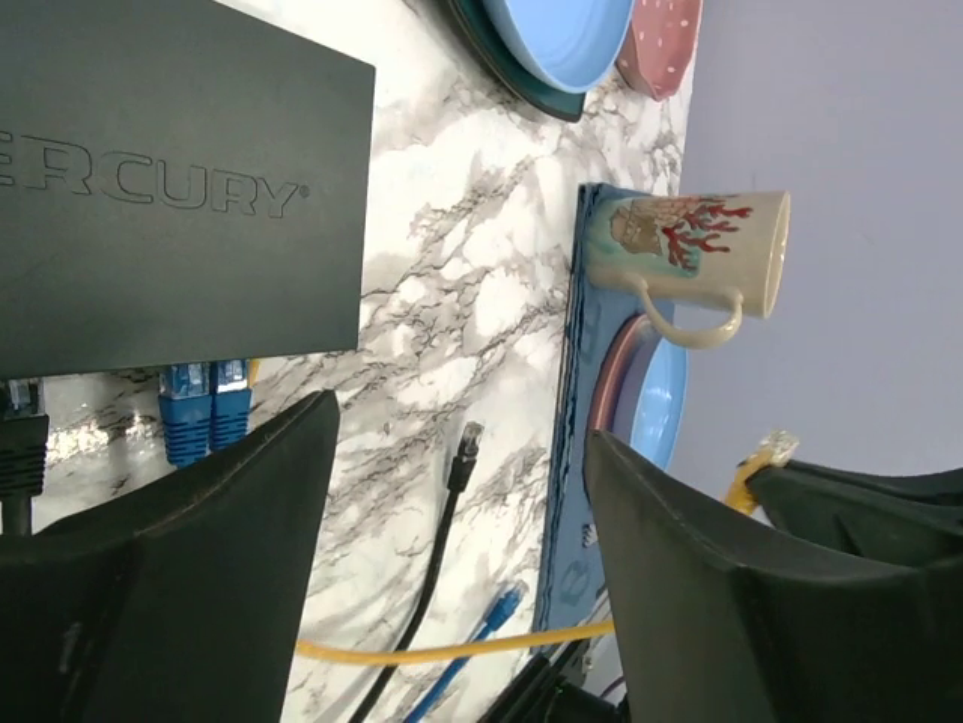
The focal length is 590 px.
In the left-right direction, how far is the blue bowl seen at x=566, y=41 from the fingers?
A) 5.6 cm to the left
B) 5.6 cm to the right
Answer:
B)
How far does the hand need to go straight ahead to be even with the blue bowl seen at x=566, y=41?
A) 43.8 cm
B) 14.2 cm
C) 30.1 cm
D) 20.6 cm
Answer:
C)
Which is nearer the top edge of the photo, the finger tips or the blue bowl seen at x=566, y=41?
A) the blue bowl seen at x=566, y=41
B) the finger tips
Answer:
A)
